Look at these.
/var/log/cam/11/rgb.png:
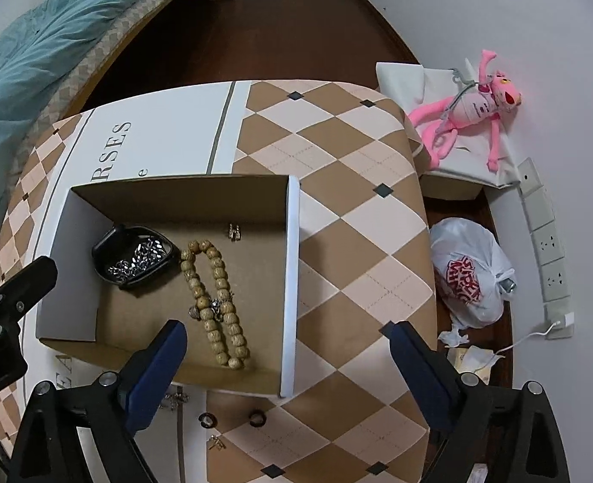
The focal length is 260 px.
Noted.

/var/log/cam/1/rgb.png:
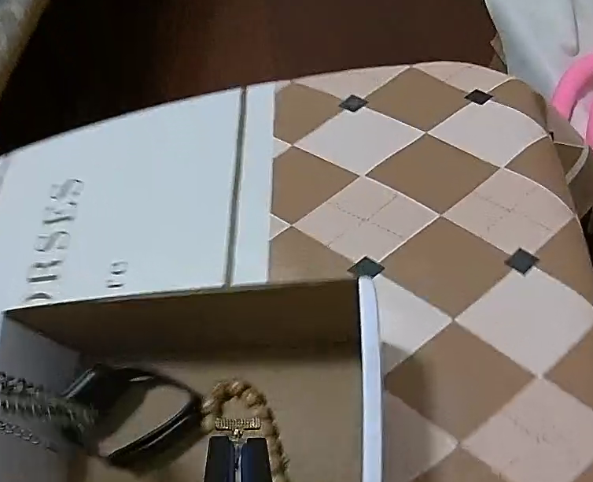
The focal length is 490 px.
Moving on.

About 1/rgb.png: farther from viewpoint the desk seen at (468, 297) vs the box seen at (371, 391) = desk
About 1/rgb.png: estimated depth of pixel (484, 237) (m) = 0.25
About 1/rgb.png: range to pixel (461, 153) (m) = 0.28
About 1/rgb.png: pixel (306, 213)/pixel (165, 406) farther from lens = pixel (306, 213)
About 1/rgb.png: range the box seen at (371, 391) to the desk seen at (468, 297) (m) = 0.11
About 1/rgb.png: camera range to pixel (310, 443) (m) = 0.21
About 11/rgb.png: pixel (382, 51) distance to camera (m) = 1.05
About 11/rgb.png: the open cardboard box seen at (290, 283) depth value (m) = 0.13
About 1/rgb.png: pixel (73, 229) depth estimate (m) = 0.32
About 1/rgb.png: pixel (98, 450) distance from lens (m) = 0.23
